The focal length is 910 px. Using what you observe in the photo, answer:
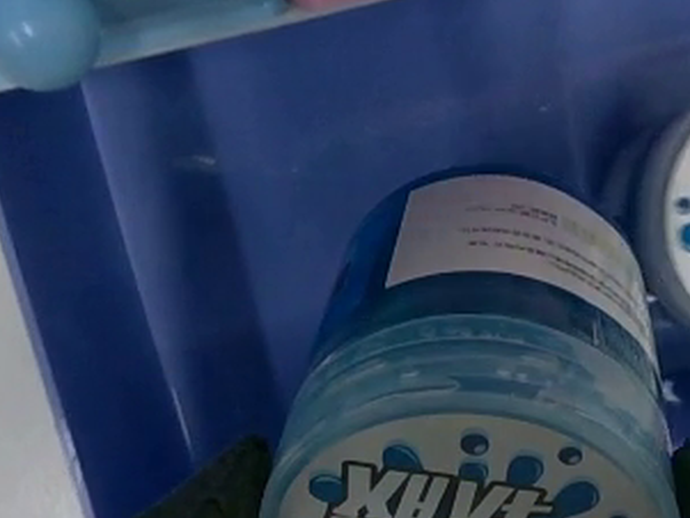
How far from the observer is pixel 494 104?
0.263m

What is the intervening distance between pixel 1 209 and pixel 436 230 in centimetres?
9.9

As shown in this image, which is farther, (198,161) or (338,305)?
(198,161)

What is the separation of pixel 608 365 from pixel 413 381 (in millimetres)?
30

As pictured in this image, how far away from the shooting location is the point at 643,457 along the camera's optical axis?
4.68 inches

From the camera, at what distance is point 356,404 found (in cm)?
12.4

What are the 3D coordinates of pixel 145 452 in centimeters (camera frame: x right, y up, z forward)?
(-5.0, -5.0, 23.8)

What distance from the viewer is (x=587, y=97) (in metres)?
0.260

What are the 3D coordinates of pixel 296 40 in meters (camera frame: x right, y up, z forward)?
(-0.013, 0.062, 0.269)

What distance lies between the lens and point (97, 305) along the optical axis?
23.9cm

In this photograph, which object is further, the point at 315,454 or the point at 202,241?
the point at 202,241

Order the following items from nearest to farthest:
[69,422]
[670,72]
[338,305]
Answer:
[338,305] → [69,422] → [670,72]

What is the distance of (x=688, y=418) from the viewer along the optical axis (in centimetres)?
20.5

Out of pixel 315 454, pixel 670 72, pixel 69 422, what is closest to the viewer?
pixel 315 454

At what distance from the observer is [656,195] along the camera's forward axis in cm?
18.9

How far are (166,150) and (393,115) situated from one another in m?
0.066

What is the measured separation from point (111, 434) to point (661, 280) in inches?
5.26

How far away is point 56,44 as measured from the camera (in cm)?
15.1

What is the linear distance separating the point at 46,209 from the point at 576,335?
14.1 centimetres

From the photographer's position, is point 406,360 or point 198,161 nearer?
point 406,360

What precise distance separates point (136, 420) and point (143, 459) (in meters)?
0.010

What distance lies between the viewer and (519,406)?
0.384 ft

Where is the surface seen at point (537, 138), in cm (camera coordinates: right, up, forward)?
(5.6, 3.5, 26.2)
